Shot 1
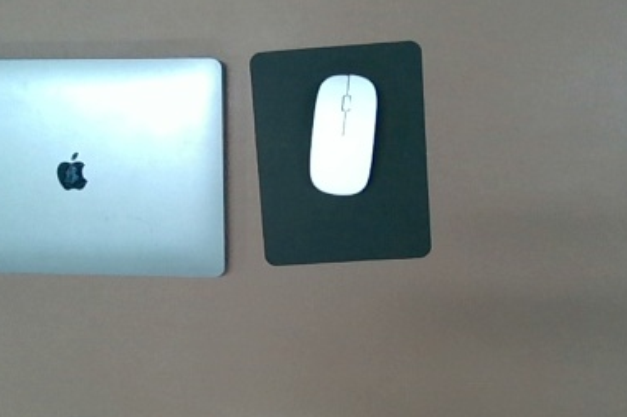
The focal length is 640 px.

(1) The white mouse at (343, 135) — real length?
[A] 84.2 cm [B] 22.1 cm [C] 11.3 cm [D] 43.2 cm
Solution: [C] 11.3 cm
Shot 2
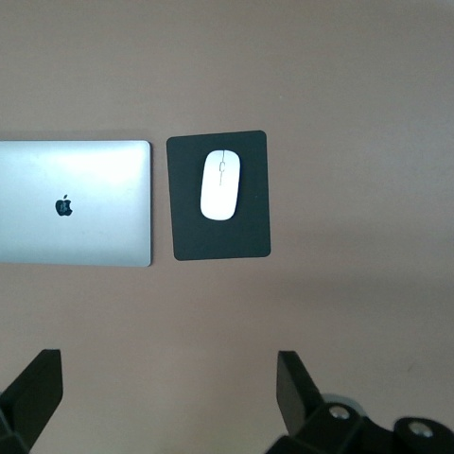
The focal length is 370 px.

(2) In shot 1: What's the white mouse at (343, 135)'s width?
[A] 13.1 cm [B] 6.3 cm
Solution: [B] 6.3 cm
